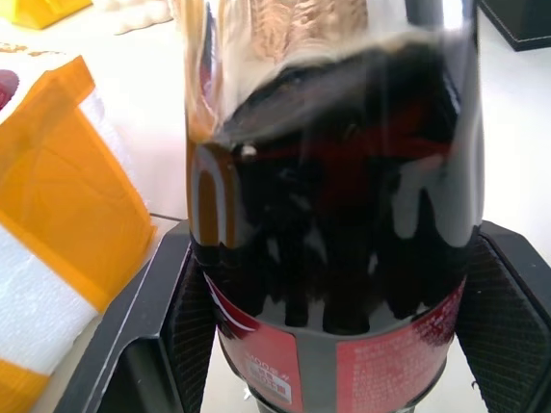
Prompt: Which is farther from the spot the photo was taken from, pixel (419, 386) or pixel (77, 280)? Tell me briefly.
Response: Of pixel (419, 386) and pixel (77, 280), the one farther from the camera is pixel (77, 280).

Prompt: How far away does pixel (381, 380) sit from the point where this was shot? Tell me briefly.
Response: Along the camera's viewing axis, pixel (381, 380) is 6.2 cm out.

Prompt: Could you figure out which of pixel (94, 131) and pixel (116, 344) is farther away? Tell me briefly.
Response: Between pixel (94, 131) and pixel (116, 344), the greater distance from the camera belongs to pixel (94, 131).

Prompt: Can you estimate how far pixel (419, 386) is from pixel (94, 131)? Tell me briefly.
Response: Measured point to point, pixel (94, 131) and pixel (419, 386) are 14.3 cm apart.

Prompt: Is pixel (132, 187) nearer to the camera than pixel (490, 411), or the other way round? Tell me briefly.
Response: Depth-wise, of pixel (490, 411) and pixel (132, 187), the nearer is pixel (490, 411).

